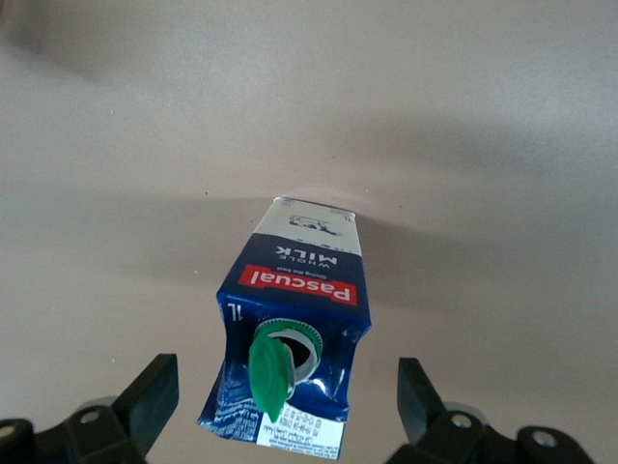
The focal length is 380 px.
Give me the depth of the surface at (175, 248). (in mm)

about 362 mm

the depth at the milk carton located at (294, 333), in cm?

about 15.7 cm

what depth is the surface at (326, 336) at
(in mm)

about 163 mm

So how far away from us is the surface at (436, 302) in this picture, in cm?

about 36.6 cm

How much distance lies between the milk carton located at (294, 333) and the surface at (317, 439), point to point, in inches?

about 2.1 in

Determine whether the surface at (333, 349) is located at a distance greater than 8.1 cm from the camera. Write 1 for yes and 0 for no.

1

